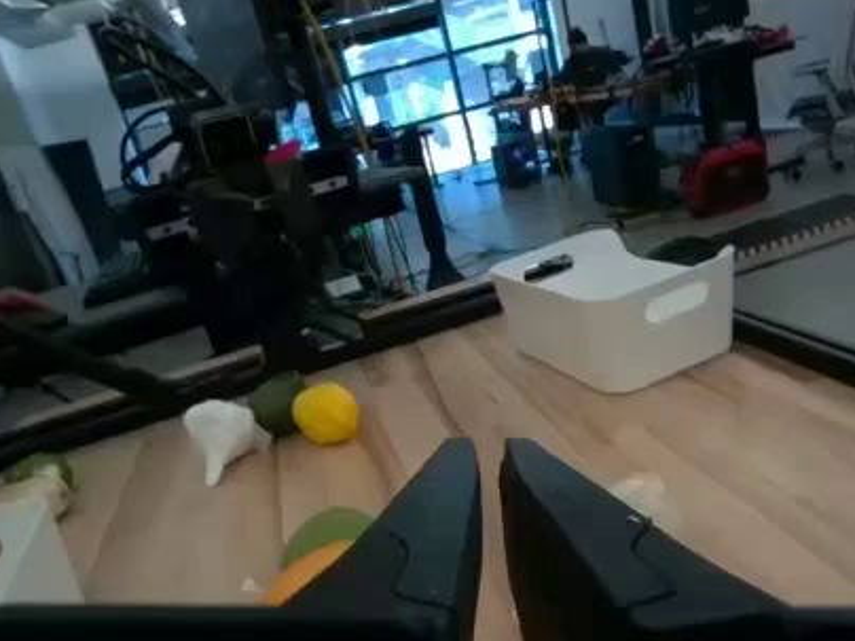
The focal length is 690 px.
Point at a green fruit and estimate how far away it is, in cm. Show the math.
Pixel: (341, 523)
Edge pixels: (286, 546), (366, 514)
Span in the image = √((366 - 286)² + (546 - 514)²) = 86 px
True span ≈ 4.8 cm
Depth = focal length · true span / span in the image = 690 · 4.8 / 86 = 38.5 cm
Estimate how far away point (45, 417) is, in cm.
76.8
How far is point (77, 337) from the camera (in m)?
1.018
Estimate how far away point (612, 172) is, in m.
4.643
